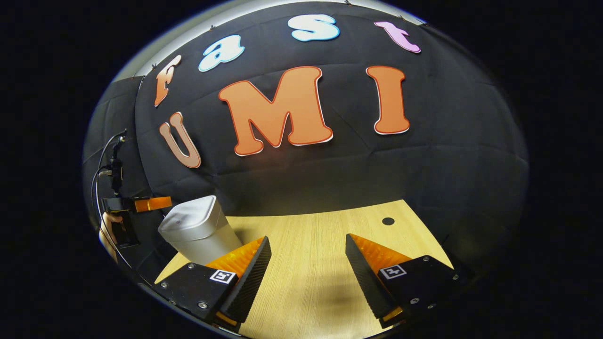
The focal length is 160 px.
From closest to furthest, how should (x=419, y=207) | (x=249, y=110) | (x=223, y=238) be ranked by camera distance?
(x=223, y=238) → (x=249, y=110) → (x=419, y=207)

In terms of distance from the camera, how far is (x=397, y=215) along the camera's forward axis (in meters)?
0.532

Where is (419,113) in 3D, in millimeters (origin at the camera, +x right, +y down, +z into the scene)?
(463, -268, 417)

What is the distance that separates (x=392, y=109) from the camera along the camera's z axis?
1.400 ft

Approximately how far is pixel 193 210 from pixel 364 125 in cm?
62.7

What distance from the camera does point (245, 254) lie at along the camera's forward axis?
10.4cm

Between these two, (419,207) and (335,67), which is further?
(419,207)

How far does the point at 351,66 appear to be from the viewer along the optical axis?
370 millimetres

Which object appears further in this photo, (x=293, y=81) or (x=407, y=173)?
(x=407, y=173)

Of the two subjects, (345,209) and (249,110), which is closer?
(249,110)

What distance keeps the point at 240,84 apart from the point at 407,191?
859 millimetres

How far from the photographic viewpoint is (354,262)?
0.105 metres

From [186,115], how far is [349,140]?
663 millimetres

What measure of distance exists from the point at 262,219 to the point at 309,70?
733mm

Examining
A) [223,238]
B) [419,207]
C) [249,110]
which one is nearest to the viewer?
[223,238]

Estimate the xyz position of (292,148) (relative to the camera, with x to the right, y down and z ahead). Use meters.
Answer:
(-0.031, -0.098, 0.515)

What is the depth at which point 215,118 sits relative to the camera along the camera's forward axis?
1.516ft

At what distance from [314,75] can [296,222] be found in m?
0.657

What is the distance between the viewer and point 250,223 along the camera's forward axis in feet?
2.190

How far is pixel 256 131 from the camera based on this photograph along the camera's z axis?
48.5 centimetres

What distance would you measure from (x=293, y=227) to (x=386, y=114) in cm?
62.0

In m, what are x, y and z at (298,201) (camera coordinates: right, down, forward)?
(-0.014, 0.132, 0.629)

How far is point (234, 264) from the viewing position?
87 mm
